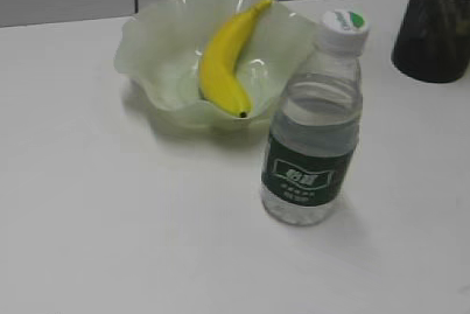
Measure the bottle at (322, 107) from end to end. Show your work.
True span ≈ 16.8 cm
Endpoints: (282, 219), (357, 14)
Span in the image = √((357 − 282)² + (219 − 14)²) = 218 px
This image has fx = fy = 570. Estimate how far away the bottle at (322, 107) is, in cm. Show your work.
Distance = focal length × true span ÷ span in the image = 570 × 16.8 ÷ 218 = 43.9 cm
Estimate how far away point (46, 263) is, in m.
0.444
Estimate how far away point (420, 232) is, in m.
0.468
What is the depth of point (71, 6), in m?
0.682
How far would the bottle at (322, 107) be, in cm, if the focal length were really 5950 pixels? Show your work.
Distance = focal length × true span ÷ span in the image = 5950 × 16.8 ÷ 218 = 458.5 cm
